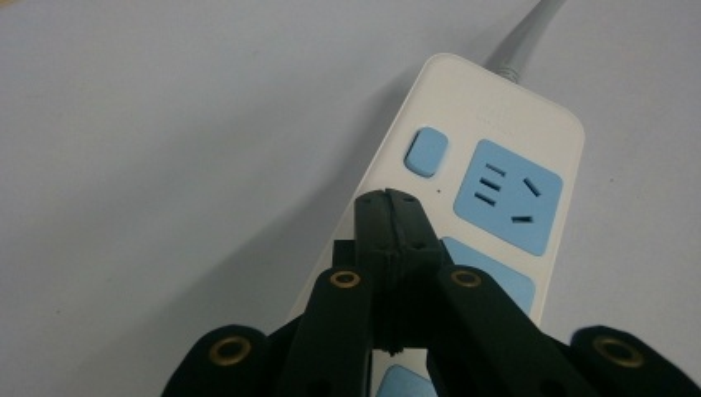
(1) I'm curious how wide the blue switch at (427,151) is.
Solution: Approximately 1.1 centimetres
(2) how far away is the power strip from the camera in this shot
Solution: Approximately 13.0 centimetres
